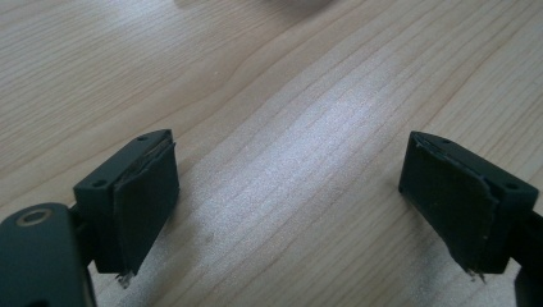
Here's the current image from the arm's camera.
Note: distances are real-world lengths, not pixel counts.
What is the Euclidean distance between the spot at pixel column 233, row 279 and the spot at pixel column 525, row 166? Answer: 5 in
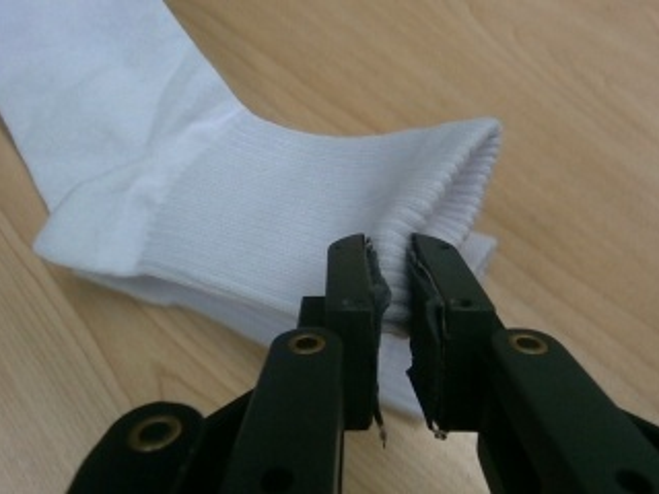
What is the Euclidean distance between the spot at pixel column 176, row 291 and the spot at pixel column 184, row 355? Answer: 1 in
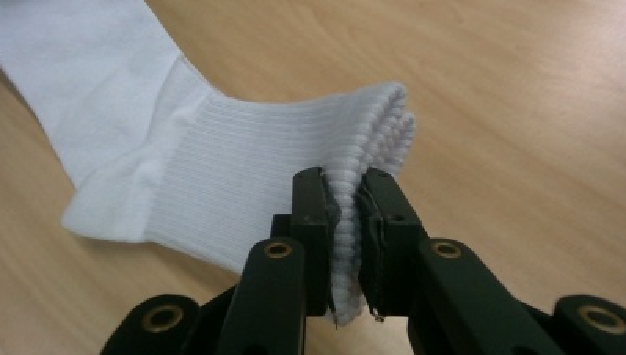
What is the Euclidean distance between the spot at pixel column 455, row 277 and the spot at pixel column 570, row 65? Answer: 8 in
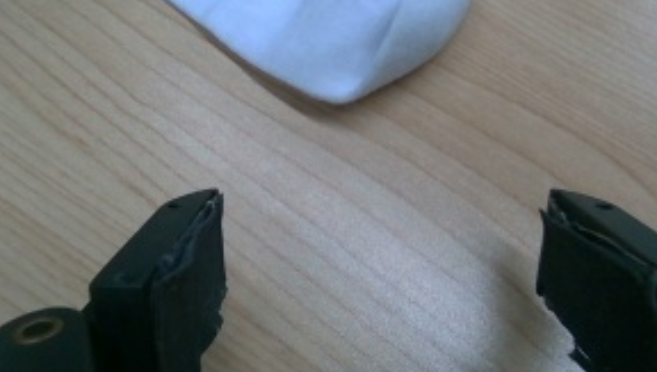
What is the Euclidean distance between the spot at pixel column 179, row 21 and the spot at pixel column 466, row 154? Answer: 4 in
